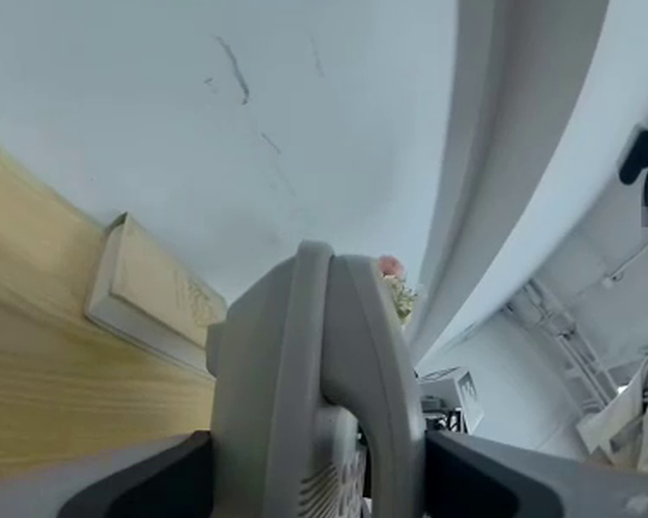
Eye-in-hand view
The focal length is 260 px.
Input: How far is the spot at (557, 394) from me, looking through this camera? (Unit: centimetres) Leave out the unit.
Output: 237.9
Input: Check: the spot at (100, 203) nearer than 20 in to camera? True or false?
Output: True.
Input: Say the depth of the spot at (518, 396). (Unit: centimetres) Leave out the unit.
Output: 250.6
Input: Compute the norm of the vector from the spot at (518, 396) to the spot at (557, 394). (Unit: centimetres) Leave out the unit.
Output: 62.4
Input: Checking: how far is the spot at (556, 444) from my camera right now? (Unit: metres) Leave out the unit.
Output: 2.065
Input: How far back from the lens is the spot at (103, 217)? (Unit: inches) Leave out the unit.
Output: 11.2
